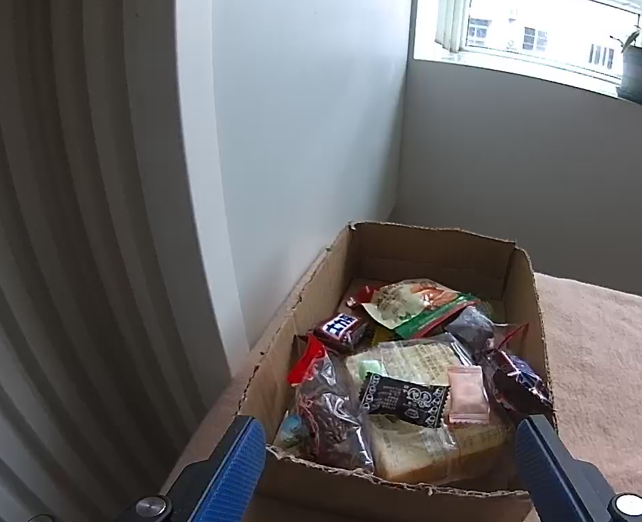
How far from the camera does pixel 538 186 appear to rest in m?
0.754

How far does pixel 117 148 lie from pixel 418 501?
263 mm

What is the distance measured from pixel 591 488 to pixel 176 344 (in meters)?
0.309

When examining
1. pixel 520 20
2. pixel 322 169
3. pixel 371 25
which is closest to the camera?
pixel 322 169

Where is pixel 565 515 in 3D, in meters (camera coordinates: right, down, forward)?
(0.048, 0.051, 0.063)

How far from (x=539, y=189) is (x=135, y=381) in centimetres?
77.1

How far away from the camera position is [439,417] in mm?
209

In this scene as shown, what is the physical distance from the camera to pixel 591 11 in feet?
3.491

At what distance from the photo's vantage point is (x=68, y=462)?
0.987 feet

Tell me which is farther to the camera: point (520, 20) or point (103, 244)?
point (520, 20)

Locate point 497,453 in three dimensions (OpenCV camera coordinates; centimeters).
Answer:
(9.4, 10.4, 19.8)

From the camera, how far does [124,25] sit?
193 millimetres

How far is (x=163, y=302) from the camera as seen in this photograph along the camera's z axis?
298 mm

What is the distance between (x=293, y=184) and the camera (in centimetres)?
39.4

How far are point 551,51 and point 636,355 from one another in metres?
1.329

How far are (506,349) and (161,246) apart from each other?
255 mm

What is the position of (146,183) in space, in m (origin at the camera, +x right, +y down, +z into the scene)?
(-0.110, -0.049, 0.245)

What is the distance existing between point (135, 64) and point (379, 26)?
44.5 centimetres

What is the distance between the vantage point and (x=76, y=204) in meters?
0.288

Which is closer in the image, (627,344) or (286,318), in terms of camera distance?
(286,318)

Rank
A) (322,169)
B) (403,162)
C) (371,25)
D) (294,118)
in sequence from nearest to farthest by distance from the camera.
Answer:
(294,118) < (322,169) < (371,25) < (403,162)

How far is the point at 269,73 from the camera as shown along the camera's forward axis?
305 mm
